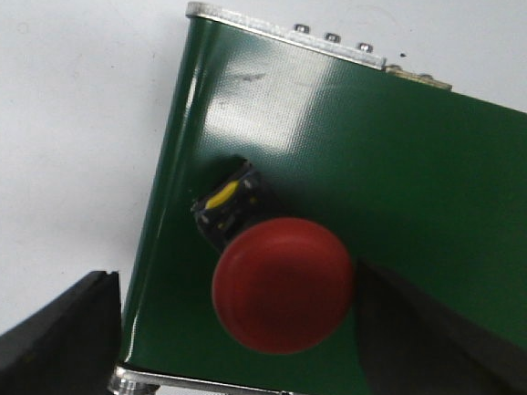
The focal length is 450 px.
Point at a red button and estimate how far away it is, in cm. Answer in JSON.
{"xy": [283, 278], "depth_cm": 11.6}
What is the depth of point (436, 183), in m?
0.197
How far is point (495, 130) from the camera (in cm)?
19.4
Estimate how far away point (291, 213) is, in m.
0.192
